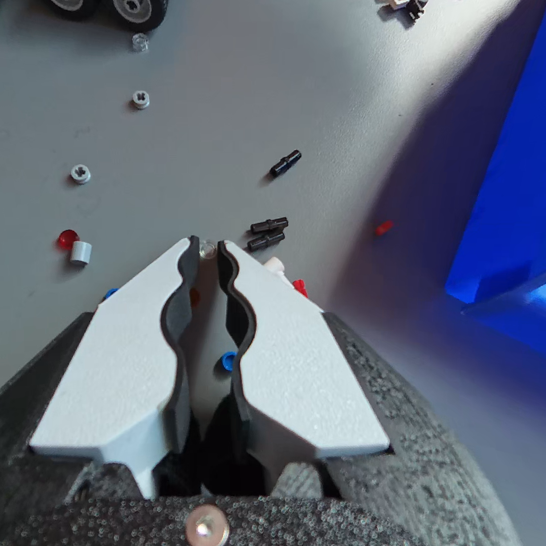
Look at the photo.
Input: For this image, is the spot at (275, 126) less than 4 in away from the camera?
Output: No
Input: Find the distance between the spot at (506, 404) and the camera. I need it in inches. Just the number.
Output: 6.5
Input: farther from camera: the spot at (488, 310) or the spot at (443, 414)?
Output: spot at (443, 414)
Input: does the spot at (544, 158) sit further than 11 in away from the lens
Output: No
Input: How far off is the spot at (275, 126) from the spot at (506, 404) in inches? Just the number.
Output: 6.1
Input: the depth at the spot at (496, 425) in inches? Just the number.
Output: 6.3
